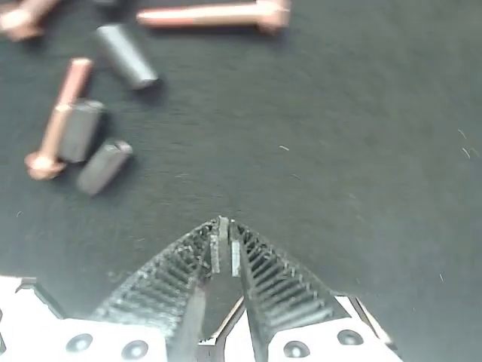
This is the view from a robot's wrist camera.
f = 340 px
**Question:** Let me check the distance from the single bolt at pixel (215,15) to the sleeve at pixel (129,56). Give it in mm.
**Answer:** About 52 millimeters.

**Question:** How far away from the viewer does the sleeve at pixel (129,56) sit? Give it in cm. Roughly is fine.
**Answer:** About 19 centimeters.

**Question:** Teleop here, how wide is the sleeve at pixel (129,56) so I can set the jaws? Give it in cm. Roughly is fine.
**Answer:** About 2 centimeters.

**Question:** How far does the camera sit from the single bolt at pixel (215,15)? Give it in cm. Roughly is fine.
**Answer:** About 18 centimeters.

